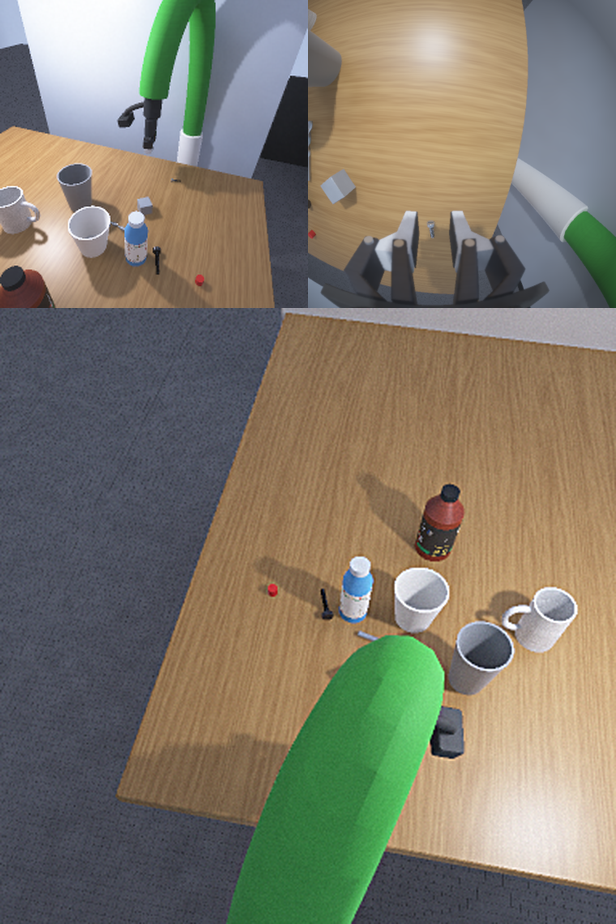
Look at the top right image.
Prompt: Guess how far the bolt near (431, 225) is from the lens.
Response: 0.18 m

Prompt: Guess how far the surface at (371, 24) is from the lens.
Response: 0.12 m

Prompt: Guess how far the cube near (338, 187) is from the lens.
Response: 0.14 m

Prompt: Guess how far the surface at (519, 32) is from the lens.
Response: 0.14 m

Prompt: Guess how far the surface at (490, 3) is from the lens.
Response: 0.13 m

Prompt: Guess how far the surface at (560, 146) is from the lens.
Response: 0.33 m

